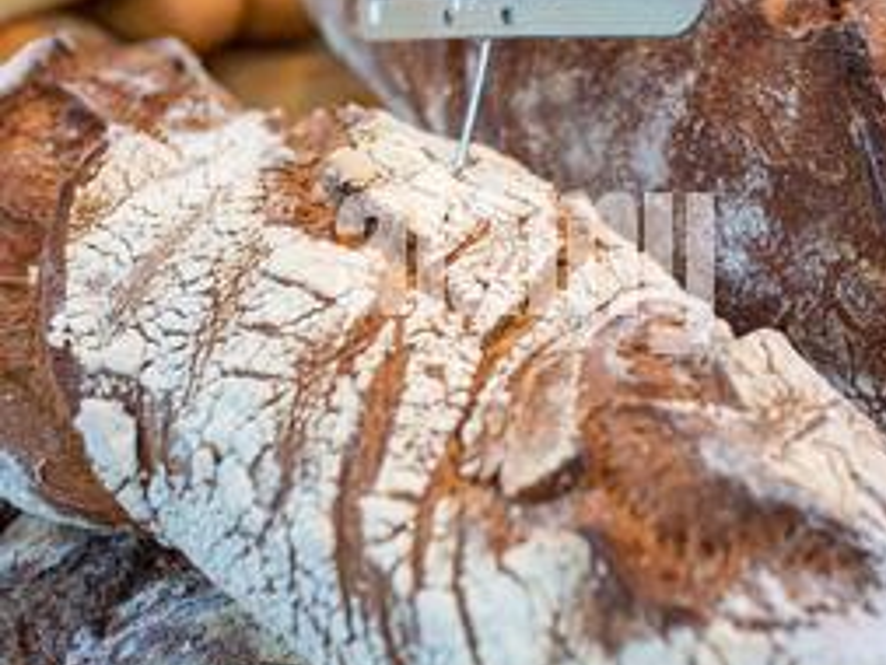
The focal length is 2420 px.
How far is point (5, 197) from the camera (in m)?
0.74
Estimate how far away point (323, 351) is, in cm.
64.7
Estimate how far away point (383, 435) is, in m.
0.63
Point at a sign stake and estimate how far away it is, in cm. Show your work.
Location: (474, 103)
Opposite edges: (457, 173), (488, 40)
Size in the image = sqrt((488 - 457)^2 + (173 - 40)^2) = 137 px
Physical size: about 4.1 cm
Depth = focal length * physical size / size in the image = 2420 * 4.1 / 137 = 72.4 cm
